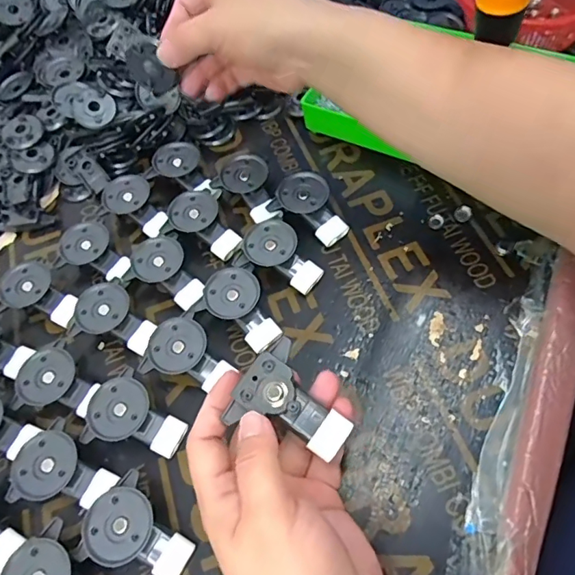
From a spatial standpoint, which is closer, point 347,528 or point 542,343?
point 347,528

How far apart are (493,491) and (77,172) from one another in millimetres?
453

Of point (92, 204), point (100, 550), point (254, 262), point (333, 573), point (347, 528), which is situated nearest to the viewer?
point (333, 573)

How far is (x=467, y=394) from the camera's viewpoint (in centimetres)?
34.0

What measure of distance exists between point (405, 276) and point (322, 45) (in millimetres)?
184

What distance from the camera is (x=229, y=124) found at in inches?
19.52

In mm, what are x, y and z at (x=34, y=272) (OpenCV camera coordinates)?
(-213, -13, 406)

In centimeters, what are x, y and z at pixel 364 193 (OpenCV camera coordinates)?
(7.0, -8.5, 43.7)

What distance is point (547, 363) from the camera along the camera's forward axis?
0.334 metres

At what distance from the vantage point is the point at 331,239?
409 millimetres

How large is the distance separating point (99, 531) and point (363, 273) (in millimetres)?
261

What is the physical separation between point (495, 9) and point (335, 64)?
4.43 inches

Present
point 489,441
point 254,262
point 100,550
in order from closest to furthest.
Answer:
1. point 100,550
2. point 489,441
3. point 254,262

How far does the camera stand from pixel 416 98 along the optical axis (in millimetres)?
312

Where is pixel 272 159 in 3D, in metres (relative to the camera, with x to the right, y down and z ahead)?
(-0.014, -0.125, 0.473)

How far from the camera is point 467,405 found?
33.6cm

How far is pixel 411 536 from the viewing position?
0.992ft

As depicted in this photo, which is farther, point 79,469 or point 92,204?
point 92,204

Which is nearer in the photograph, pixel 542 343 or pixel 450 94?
pixel 450 94

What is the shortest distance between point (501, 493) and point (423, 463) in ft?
0.162

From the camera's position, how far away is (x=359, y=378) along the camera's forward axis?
35.5 cm

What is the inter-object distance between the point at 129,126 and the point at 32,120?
0.106 metres

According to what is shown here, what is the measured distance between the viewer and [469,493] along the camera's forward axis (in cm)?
30.9
